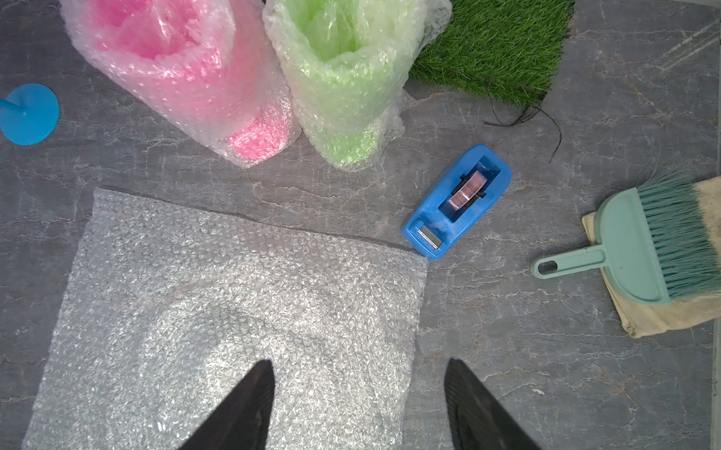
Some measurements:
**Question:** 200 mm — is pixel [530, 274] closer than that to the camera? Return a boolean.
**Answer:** false

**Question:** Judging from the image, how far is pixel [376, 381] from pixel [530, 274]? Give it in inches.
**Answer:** around 8.1 in

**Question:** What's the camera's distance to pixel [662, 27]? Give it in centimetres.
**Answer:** around 34.0 cm

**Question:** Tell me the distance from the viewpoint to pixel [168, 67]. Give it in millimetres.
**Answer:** around 157 mm

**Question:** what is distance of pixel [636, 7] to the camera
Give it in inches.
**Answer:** around 13.5 in

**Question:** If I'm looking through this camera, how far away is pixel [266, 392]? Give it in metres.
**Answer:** around 0.090 m

